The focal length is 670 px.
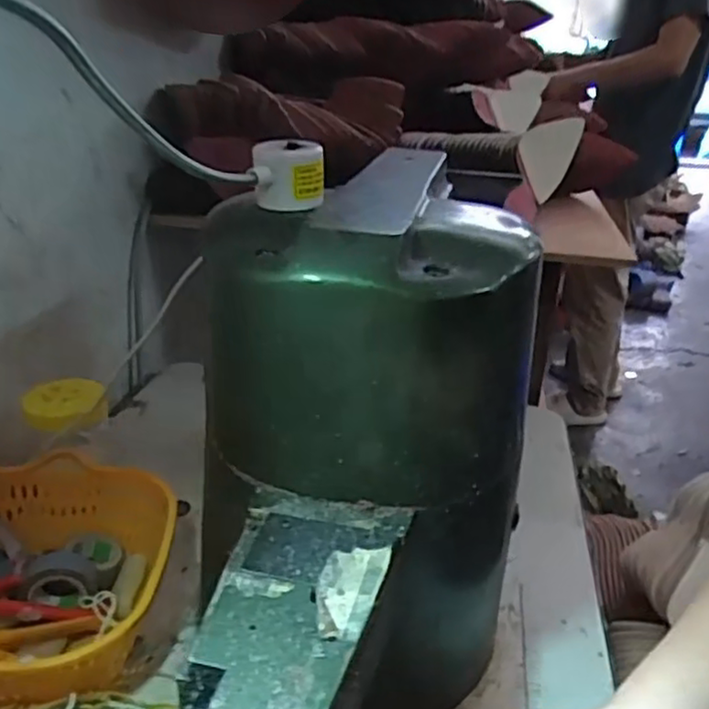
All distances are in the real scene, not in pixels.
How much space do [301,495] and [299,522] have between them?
0.022 m

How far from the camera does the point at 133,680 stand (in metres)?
0.475

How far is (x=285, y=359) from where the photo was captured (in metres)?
0.348

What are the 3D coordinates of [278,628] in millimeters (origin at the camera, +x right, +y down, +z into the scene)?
(-33, 120, 294)

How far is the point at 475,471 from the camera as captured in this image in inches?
14.95

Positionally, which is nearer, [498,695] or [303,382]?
[303,382]

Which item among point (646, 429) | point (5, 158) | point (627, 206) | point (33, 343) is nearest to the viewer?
point (5, 158)

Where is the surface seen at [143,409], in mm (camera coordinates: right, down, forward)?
(-245, 64, 781)

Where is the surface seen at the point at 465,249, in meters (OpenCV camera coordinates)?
(0.059, -0.055, 0.352)

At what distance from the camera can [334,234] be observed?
336 mm

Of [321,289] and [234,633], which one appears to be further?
[321,289]

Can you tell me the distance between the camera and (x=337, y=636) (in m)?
0.291

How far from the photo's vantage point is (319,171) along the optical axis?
0.378 m

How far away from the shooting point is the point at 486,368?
1.167 ft

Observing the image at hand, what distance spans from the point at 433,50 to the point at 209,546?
787 mm

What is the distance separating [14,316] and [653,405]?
203.1 centimetres

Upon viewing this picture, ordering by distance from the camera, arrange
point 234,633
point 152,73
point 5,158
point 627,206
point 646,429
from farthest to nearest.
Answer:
point 646,429
point 627,206
point 152,73
point 5,158
point 234,633

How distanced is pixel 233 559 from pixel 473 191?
64.6 centimetres

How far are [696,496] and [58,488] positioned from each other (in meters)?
0.875

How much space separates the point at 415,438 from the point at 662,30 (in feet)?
4.716

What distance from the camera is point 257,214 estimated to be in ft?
1.265

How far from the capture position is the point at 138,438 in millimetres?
723

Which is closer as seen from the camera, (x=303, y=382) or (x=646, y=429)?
(x=303, y=382)
